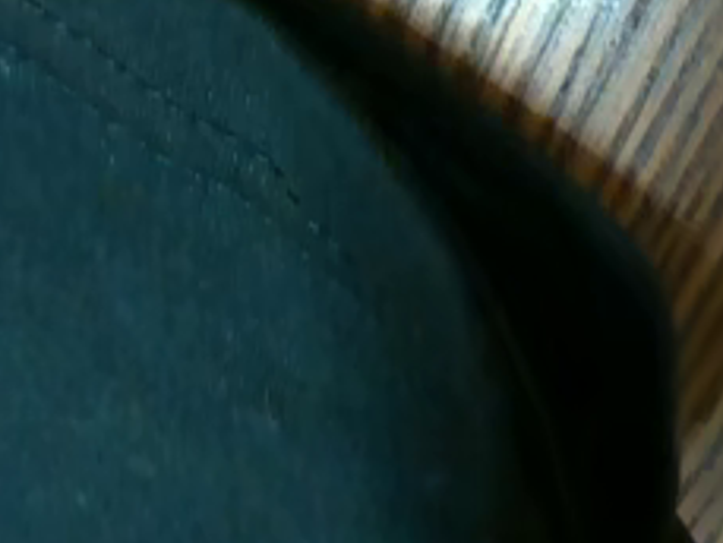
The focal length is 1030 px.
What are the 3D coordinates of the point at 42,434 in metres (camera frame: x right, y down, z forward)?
(-0.034, 0.018, 0.127)

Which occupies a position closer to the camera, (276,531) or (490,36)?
(490,36)

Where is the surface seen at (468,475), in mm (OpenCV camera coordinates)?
(11, 21, 107)

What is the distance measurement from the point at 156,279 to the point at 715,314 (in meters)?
0.06

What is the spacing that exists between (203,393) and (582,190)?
0.05 m

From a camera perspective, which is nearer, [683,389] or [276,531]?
[683,389]

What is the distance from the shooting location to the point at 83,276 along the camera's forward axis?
0.377 ft

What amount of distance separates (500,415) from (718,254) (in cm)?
2.7

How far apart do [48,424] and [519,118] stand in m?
0.07

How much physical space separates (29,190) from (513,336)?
0.168 feet

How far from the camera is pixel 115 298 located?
0.12 meters

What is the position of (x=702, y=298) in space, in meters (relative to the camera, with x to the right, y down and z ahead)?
(0.032, 0.003, 0.093)

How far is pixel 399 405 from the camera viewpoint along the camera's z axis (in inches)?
4.23

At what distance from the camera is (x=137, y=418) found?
12.1 cm

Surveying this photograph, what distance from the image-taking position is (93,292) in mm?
115

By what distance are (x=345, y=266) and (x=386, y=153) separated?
13mm

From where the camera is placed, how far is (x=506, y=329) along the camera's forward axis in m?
0.10

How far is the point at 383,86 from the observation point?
0.317ft

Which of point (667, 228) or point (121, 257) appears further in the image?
point (121, 257)

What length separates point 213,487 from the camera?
12.1 cm

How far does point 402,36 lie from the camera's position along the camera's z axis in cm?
9.4
